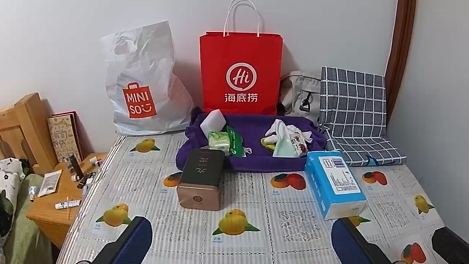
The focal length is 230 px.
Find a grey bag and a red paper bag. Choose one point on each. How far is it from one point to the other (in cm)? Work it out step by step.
Grey bag: at (299, 87), depth: about 65.7 cm
Red paper bag: at (240, 65), depth: about 58.9 cm
Offset across the image: about 18.5 cm
Depth offset = 65.7 - 58.9 = 6.8 cm
Total distance = sqrt(offset across the image^2 + depth offset^2) = sqrt(18.5^2 + 6.8^2) = 19.7 cm
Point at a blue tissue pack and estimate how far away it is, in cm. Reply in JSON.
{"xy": [338, 193], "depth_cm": 41.0}
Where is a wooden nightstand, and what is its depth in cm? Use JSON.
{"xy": [53, 221], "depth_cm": 54.8}
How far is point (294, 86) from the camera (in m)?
0.653
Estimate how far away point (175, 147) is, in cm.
59.6
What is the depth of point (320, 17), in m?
0.614
